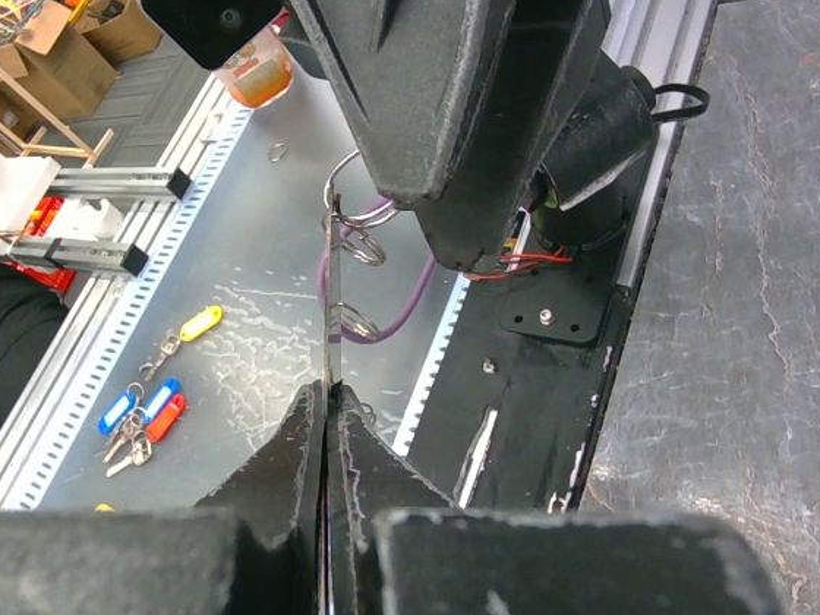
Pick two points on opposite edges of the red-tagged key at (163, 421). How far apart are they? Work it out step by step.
Actual size ≈ 4.8 cm
Opposite edges: (148, 440), (183, 398)
Size in pixels = √((183 - 148)² + (440 - 398)²) = 55 px
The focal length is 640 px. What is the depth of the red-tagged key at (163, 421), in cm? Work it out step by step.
Depth = focal length · actual size / size in pixels = 640 · 4.8 / 55 = 55.9 cm
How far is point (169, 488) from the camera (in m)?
0.540
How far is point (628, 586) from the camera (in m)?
0.031
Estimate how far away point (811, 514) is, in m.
0.329
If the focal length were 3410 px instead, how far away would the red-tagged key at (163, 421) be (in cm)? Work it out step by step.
Depth = focal length · actual size / size in pixels = 3410 · 4.8 / 55 = 297.6 cm
